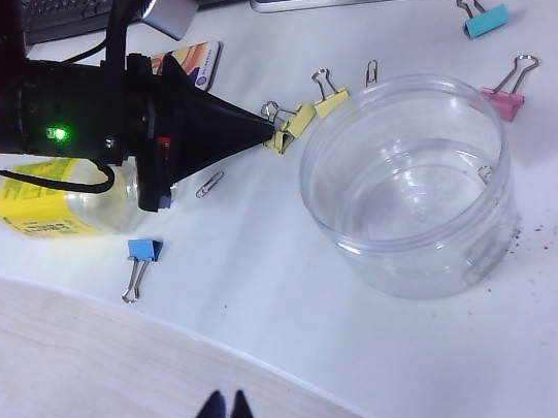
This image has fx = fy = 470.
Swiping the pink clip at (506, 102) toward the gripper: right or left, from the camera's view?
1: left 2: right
1: left
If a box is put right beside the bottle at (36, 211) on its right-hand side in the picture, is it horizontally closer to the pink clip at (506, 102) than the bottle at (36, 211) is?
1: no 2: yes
2: yes
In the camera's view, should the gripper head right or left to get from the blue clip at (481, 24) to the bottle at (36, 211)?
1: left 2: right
1: left
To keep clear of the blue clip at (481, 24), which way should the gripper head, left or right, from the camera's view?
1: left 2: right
1: left
